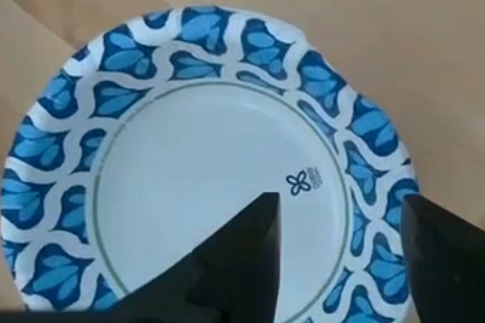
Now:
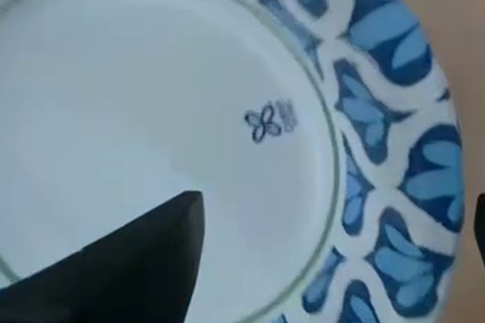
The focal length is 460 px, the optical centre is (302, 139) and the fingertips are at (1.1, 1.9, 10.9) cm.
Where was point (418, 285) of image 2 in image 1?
[397, 280]
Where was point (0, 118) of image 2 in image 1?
[131, 177]
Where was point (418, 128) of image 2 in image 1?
[391, 180]
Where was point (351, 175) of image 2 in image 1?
[356, 215]
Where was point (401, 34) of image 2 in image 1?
[380, 127]
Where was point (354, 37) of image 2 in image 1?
[354, 128]
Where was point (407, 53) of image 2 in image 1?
[383, 137]
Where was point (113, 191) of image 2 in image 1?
[197, 226]
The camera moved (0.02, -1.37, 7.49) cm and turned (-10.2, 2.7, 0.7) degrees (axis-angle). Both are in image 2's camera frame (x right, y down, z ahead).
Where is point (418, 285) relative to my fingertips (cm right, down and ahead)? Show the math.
Same point in image 1: (397, 280)
Lens distortion: small
With the camera's turn undone = (397, 280) rotated by (10.2, -2.7, -0.7) degrees = (373, 192)
Parallax in y = 192 - 285 = -93 px
Pixels from centre = 192 - 139 = 53 px
Depth = (focal length * move down - pixels from centre * move ahead) / parallax = (460 * (-1.37) - 53 * 7.49) / (-93) = (-630.2 - 396.97) / (-93) = -1027.17 / (-93) = 11.0 cm
Right of the camera = (x - centre x) * depth / focal length = (418 - 302) * 11.0 / 460 = 2.8 cm
Down from the camera = (y - centre y) * depth / focal length = (285 - 139) * 11.0 / 460 = 3.5 cm
Offset = (right, down, depth) - fingertips = (2.8, 3.5, 11.0) - (1.1, 1.9, 10.9) = (1.7, 1.6, 0.1) cm
Is that point where the fingertips would close? maybe
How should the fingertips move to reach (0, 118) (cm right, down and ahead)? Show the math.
Same point in image 1: (131, 177)
Lens distortion: small
With the camera's turn undone = (131, 177) rotated by (10.2, -2.7, -0.7) degrees = (106, 97)
Parallax in x = 106 - 0 = 106 px
Pixels from centre = 106 - 302 = -196 px
Depth = (focal length * move right - pixels from centre * move ahead) / parallax = (460 * 0.02 - (-196) * 7.49) / 106 = (9.2 - (-1468.04)) / 106 = 1477.24 / 106 = 13.9 cm
Right of the camera = (x - centre x) * depth / focal length = (0 - 302) * 13.9 / 460 = -9.1 cm
Down from the camera = (y - centre y) * depth / focal length = (118 - 139) * 13.9 / 460 = -0.6 cm
Offset = (right, down, depth) - fingertips = (-9.1, -0.6, 13.9) - (1.1, 1.9, 10.9) = (-10.2, -2.5, 3.0) cm
Is that point where the fingertips would close? no
